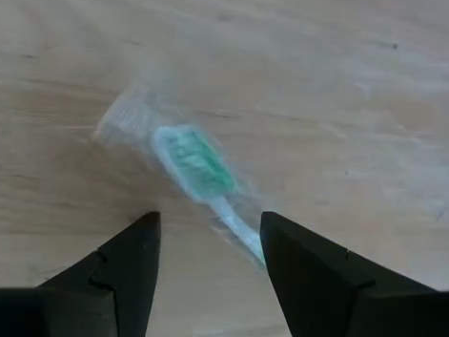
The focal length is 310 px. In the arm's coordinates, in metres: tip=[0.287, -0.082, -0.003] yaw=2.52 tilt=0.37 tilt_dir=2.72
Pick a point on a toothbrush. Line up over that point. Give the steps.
Toothbrush: at (193, 163)
Where the gripper would land: (200, 214)
Gap right in the picture ≈ -0.004 m
Gap up in the picture ≈ 0.021 m
Picture right, in the arm's axes = (cos(yaw), sin(yaw)) = (cos(2.52), sin(2.52)) = (-0.813, 0.582)
Picture up, in the arm's axes = (-sin(yaw), cos(yaw)) = (-0.582, -0.813)
Move = gap right · picture right + gap up · picture up = -0.004 · (-0.813, 0.582) + 0.021 · (-0.582, -0.813) = (-0.009, -0.019) m
Goal = tip + move = (0.287, -0.082) + (-0.009, -0.019) = (0.278, -0.101) m
Distance to move = √((-0.009)² + (-0.019)²) = 0.021 m
Lined up to begin with (within 0.02 m)? 0.021 ≥ 0.02, so no
